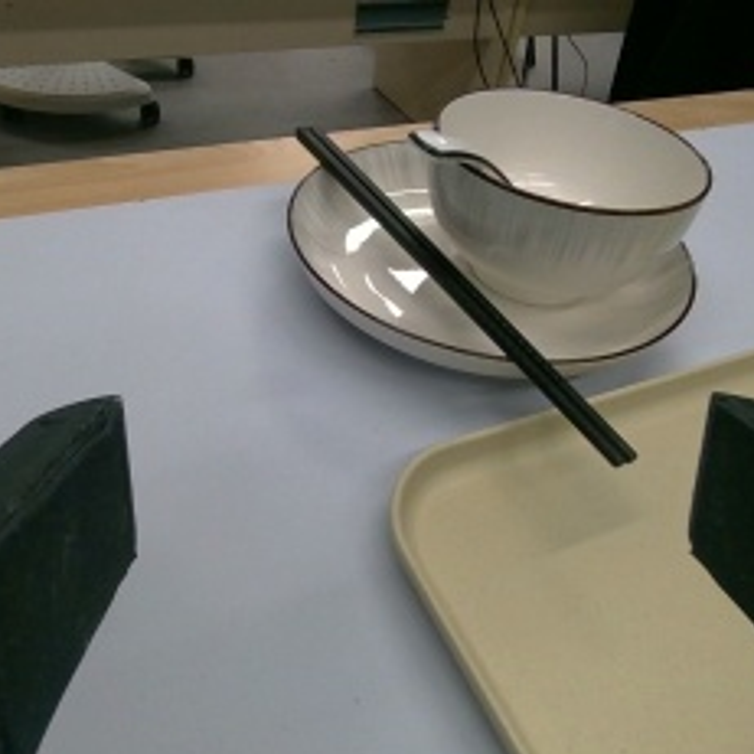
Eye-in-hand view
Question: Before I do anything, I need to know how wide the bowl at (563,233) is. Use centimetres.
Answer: 9.9 cm.

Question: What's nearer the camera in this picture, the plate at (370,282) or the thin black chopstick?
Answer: The thin black chopstick.

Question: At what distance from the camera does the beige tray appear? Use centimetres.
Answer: 19.8 cm.

